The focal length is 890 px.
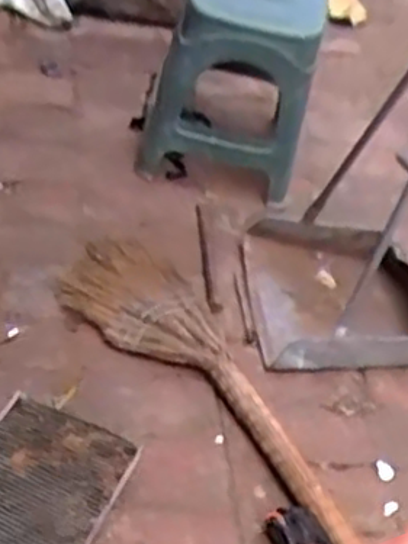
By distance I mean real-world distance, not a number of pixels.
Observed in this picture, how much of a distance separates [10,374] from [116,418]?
17.2 centimetres

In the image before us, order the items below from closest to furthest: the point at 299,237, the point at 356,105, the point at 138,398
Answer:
the point at 138,398 → the point at 299,237 → the point at 356,105

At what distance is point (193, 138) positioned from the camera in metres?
1.671

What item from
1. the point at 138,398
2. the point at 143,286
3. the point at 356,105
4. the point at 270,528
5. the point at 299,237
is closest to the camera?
the point at 270,528

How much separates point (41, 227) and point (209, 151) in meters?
0.345

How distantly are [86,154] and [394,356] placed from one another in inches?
25.44

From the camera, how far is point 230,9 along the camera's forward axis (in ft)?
5.268

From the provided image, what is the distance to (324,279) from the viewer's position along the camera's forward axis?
1.609 m

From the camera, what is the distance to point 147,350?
1.383 m

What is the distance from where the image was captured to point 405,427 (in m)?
1.415

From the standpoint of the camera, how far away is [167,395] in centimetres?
132.2

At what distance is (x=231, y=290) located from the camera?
1510mm

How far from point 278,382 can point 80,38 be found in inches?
37.06

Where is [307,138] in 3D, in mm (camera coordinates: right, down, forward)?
(200, -257, 1836)

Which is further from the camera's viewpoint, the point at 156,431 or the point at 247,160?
the point at 247,160

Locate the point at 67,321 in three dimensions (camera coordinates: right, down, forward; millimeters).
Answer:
(-214, 77, 1392)

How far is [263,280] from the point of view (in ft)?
5.035

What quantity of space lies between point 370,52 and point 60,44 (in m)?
0.711

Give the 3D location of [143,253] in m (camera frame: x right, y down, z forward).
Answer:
(-0.102, -0.030, 1.502)

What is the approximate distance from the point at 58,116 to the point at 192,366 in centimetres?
61.3

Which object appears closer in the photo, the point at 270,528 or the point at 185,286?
the point at 270,528

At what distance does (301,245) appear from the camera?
1.601 metres
